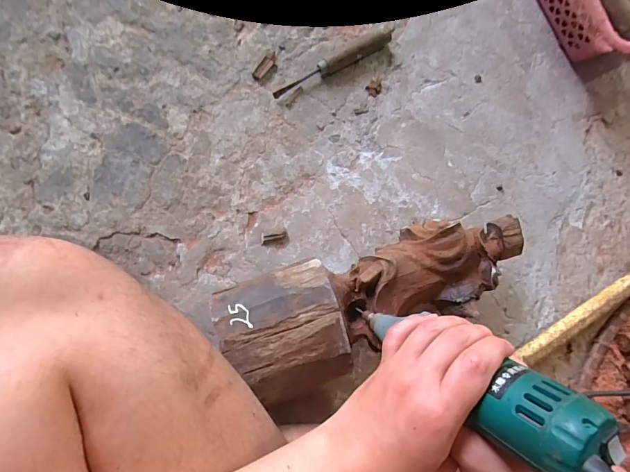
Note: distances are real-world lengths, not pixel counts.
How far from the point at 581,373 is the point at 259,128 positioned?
526mm

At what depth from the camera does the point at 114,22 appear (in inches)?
18.74

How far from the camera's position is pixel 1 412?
0.185m

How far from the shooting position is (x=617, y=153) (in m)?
0.546

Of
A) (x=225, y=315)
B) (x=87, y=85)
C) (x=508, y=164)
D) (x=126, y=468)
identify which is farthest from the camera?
(x=508, y=164)

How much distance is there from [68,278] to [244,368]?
0.563ft

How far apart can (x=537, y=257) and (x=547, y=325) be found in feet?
0.299

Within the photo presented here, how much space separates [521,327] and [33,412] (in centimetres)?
52.2

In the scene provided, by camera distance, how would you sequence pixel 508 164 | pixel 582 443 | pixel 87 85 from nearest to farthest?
pixel 582 443 → pixel 87 85 → pixel 508 164

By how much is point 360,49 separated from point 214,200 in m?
0.263

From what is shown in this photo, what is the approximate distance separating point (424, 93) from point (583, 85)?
0.772 ft

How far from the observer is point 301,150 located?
0.492 m

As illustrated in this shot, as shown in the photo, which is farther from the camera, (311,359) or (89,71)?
(89,71)

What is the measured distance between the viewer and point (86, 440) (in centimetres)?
21.6

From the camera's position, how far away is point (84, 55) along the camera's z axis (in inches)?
18.51

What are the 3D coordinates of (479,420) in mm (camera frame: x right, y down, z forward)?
(102, 115, 242)

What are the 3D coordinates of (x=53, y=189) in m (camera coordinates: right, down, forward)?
(-0.304, -0.054, 0.452)

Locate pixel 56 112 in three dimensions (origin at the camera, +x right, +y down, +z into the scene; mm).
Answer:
(-306, -147, 459)

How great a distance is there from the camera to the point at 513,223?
0.438 metres

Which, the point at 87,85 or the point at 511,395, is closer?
the point at 511,395

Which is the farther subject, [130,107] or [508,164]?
[508,164]

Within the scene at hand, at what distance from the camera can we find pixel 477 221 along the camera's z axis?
0.506 m

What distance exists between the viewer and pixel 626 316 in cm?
51.8
